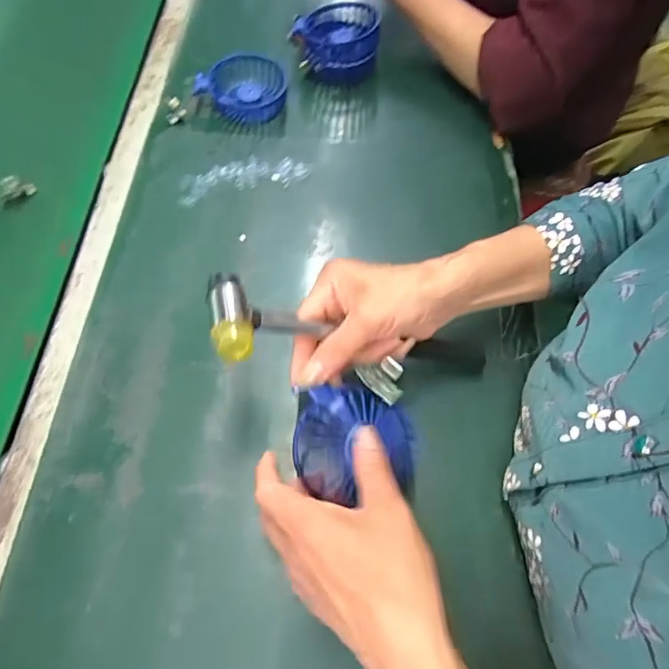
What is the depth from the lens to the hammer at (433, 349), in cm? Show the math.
Edge pixels: (208, 303), (478, 346)
Real size parallel to the image plane ~ 20.4 cm
Size in pixels = sqrt((478 - 208)**2 + (346 - 303)**2) = 273 px
Focal length ~ 480 px
Depth = focal length * real size / size in pixels = 480 * 20.4 / 273 = 35.9 cm
